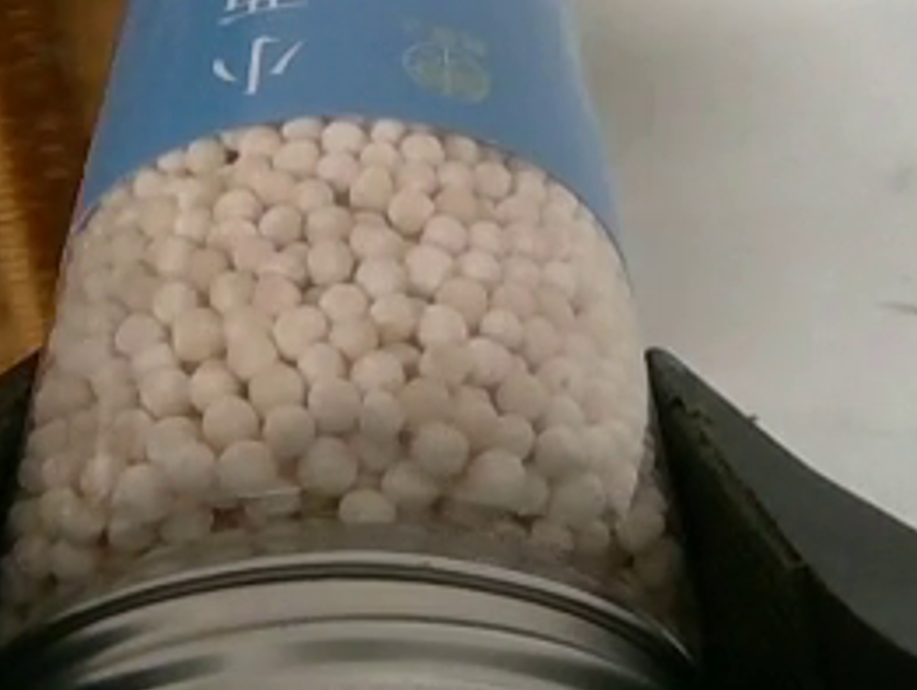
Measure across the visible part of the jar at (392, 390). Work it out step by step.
Actual span ≈ 5.1 cm
Endpoints: (36, 390), (645, 390)
Span in the image = 645 - 36 = 609 px
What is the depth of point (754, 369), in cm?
37.3
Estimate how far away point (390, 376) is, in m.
0.101
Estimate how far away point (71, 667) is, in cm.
8.9
